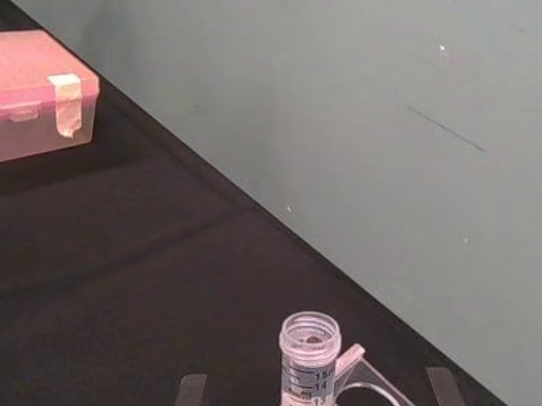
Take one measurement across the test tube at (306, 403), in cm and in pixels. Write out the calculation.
Physical size ≈ 1.7 cm
Edge pixels: (280, 403), (333, 403)
Apparent size = 333 - 280 = 53 px
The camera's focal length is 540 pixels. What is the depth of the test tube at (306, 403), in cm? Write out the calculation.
Depth = focal length · physical size / apparent size = 540 · 1.7 / 53 = 17.3 cm
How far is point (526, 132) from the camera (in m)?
0.62
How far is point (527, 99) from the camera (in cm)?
60.8
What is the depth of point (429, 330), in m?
0.80
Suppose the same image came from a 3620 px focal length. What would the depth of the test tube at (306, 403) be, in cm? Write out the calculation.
Depth = focal length · physical size / apparent size = 3620 · 1.7 / 53 = 116.1 cm
